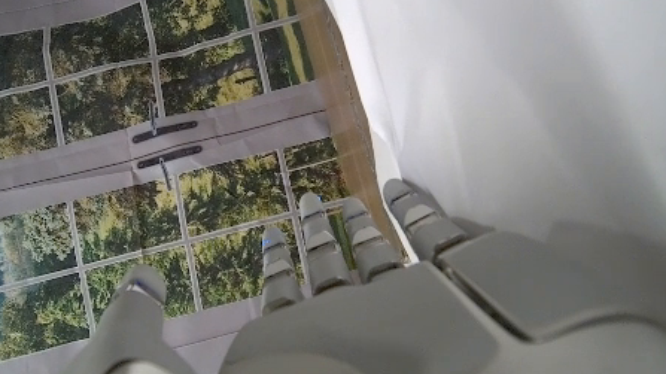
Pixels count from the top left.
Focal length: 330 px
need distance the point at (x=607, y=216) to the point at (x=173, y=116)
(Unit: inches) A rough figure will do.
25
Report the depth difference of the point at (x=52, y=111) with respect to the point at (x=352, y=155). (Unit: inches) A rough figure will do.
4
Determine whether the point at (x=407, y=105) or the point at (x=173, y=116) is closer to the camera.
point at (x=407, y=105)
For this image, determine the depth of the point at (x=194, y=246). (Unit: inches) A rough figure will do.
22
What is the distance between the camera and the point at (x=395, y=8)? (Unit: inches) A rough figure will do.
6
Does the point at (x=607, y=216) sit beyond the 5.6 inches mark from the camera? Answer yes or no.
no
